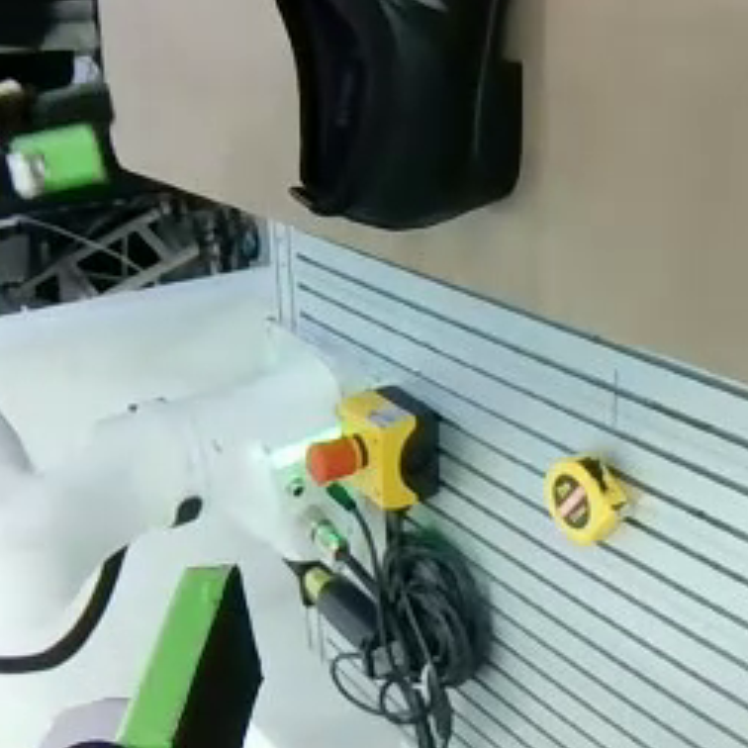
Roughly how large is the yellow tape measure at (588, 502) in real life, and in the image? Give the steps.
True size ≈ 5.8 cm
Endpoints: (561, 462), (609, 533)
Apparent size = √((609 − 561)² + (533 − 462)²) = 86 px
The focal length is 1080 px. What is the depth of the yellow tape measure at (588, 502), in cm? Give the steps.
Distance = focal length × true size / apparent size = 1080 × 5.8 / 86 = 72.8 cm
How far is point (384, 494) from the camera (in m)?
0.870
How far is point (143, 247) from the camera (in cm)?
354.9
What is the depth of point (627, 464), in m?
0.705
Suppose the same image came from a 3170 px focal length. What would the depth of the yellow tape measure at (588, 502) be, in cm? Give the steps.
Distance = focal length × true size / apparent size = 3170 × 5.8 / 86 = 213.8 cm
